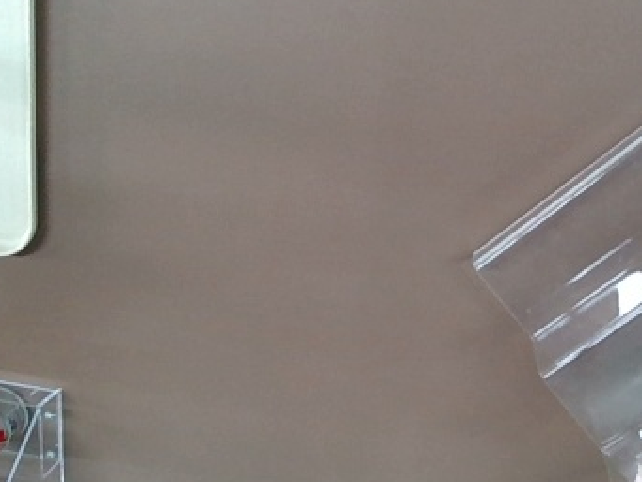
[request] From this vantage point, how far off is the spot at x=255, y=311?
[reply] ~63cm
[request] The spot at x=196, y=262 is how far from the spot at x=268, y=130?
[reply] ~13cm
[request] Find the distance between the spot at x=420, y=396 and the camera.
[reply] ~62cm
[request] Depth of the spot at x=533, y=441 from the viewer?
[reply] ~62cm
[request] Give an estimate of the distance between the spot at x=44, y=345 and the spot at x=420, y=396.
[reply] ~32cm
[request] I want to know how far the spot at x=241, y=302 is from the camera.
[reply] ~63cm
